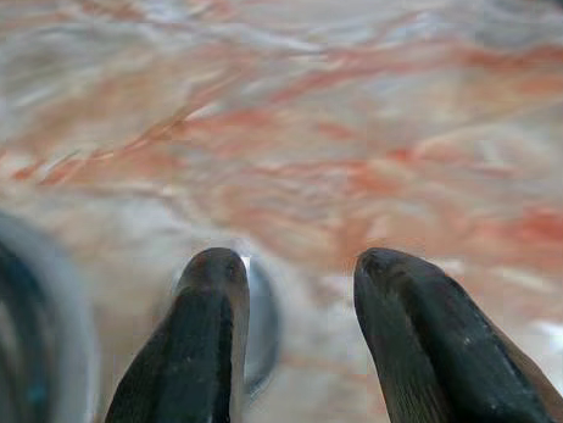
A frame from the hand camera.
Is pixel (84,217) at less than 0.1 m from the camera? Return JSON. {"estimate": false}
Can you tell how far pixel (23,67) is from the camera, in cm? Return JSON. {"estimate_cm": 35.6}
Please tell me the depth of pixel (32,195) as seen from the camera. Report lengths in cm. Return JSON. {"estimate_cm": 23.1}
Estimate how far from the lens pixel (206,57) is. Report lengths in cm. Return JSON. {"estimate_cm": 38.4}
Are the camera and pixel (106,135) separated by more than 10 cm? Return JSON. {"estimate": true}
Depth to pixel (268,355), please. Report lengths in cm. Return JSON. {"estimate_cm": 16.5}
